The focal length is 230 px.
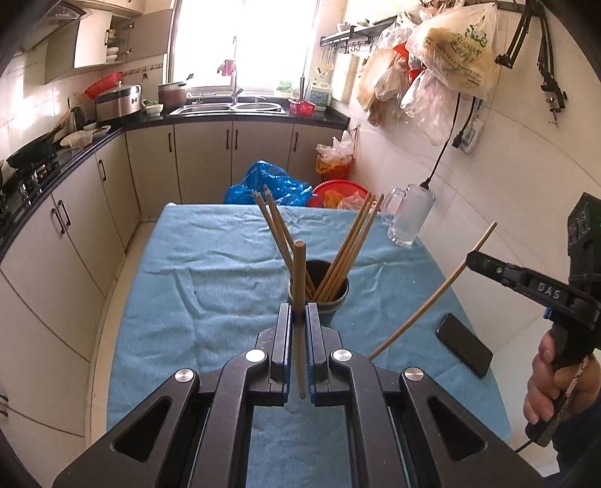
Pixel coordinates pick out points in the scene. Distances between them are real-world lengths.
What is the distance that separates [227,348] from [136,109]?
5.111ft

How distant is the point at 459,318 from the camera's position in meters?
0.415

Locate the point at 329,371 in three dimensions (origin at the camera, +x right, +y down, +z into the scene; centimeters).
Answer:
(1.1, 4.4, 7.4)

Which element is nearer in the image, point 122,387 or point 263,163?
point 122,387

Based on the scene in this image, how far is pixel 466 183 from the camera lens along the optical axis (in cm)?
53.9

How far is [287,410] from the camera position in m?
0.258

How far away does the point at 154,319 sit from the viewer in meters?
0.312

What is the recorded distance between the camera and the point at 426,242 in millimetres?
740

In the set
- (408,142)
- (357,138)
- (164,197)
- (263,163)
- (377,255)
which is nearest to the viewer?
(377,255)

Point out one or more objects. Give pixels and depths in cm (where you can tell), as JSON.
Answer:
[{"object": "black phone", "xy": [464, 345], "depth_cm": 35.4}, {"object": "dark round holder", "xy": [338, 298]}, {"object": "blue cloth", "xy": [210, 285], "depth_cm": 38.6}, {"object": "blue bag", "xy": [271, 186]}, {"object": "glass mug", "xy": [408, 214]}]

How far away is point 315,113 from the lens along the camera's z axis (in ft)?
4.557

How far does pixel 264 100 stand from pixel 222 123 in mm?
534

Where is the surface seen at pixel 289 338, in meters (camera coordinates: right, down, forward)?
(-0.004, 0.037, 0.093)

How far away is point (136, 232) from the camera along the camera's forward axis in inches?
54.84

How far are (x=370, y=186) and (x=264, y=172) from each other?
1.792 ft

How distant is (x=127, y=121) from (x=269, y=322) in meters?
1.519

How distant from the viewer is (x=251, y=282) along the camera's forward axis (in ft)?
1.342
